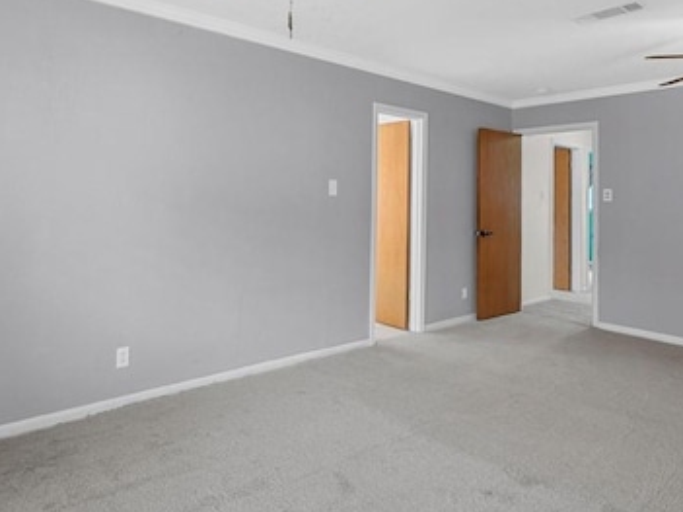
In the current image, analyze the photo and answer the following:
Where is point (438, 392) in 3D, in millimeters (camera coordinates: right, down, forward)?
(637, 884, 3621)

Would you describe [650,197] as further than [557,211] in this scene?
No

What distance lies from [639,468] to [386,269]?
3.09 m

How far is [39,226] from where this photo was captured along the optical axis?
9.19 feet

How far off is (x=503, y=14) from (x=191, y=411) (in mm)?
3140

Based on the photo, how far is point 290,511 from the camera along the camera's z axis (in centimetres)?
228

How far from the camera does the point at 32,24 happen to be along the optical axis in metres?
2.66

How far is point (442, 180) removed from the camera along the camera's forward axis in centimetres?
523

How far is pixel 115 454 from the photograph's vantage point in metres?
2.66

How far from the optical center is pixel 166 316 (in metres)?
3.35

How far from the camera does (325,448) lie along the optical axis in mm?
2812

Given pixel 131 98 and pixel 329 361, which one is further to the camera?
pixel 329 361

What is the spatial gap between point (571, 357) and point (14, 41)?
4513 mm

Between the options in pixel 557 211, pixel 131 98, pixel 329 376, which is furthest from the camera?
pixel 557 211

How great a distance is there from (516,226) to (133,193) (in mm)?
4476

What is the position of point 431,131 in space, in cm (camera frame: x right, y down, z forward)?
(87, -124, 506)

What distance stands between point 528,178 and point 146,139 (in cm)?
502

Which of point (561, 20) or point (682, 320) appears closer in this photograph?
point (561, 20)

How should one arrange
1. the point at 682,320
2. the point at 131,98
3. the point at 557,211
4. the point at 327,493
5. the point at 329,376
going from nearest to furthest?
the point at 327,493 → the point at 131,98 → the point at 329,376 → the point at 682,320 → the point at 557,211

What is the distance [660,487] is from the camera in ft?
8.32

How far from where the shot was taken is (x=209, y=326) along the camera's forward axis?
357 centimetres

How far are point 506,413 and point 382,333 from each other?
75.9 inches

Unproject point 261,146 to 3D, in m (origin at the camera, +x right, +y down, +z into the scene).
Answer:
(-0.59, -0.81, 3.72)
